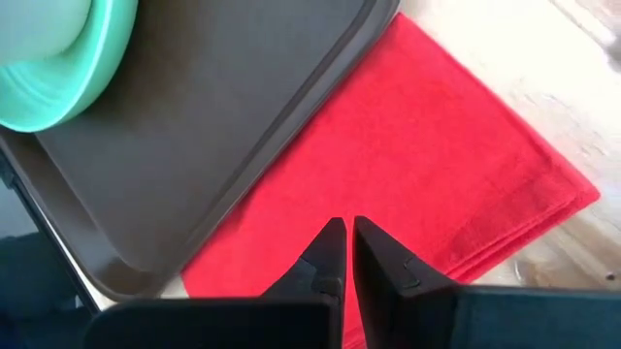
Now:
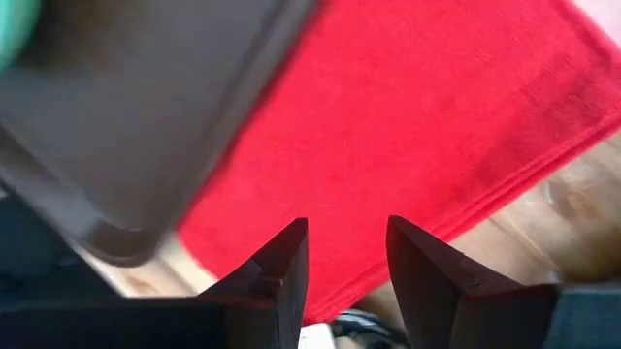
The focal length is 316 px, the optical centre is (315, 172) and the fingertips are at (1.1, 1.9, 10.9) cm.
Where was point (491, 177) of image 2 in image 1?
[464, 249]
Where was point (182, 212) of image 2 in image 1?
[192, 257]
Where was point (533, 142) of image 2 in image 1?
[497, 223]
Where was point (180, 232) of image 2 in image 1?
[185, 276]
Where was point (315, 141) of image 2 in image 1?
[317, 204]
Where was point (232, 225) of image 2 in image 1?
[235, 274]
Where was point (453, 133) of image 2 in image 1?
[431, 207]
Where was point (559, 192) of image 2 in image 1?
[527, 271]
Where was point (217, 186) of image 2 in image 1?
[227, 237]
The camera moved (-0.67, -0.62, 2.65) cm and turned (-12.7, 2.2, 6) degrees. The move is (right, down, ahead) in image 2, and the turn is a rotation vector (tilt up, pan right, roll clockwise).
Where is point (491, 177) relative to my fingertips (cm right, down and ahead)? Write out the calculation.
Match in image 1: (464, 249)
Lens distortion: small
Corrected for the turn = (464, 249) rotated by (12.7, -2.2, -6) degrees = (450, 162)
Disparity in x = 450 - 491 = -41 px
Pixels from centre = 450 - 315 = 135 px
Depth = (focal length × move right - pixels from centre × move ahead) / disparity = (316 × (-0.67) - 135 × 2.65) / (-41) = (-211.72 - 357.75) / (-41) = -569.47 / (-41) = 13.9 cm
Right of the camera = (x - centre x) × depth / focal length = (491 - 315) × 13.9 / 316 = 7.7 cm
Down from the camera = (y - centre y) × depth / focal length = (177 - 172) × 13.9 / 316 = 0.2 cm
Offset = (right, down, depth) - fingertips = (7.7, 0.2, 13.9) - (1.1, 1.9, 10.9) = (6.6, -1.7, 3.0) cm
Between the fingers? no
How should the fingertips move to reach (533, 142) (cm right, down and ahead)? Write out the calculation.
Match in image 1: (497, 223)
Lens distortion: small
Corrected for the turn = (497, 223) rotated by (12.7, -2.2, -6) degrees = (481, 134)
Disparity in x = 481 - 533 = -52 px
Pixels from centre = 481 - 315 = 166 px
Depth = (focal length × move right - pixels from centre × move ahead) / disparity = (316 × (-0.67) - 166 × 2.65) / (-52) = (-211.72 - 439.9) / (-52) = -651.62 / (-52) = 12.5 cm
Right of the camera = (x - centre x) × depth / focal length = (533 - 315) × 12.5 / 316 = 8.6 cm
Down from the camera = (y - centre y) × depth / focal length = (142 - 172) × 12.5 / 316 = -1.2 cm
Offset = (right, down, depth) - fingertips = (8.6, -1.2, 12.5) - (1.1, 1.9, 10.9) = (7.5, -3.1, 1.6) cm
Between the fingers? no
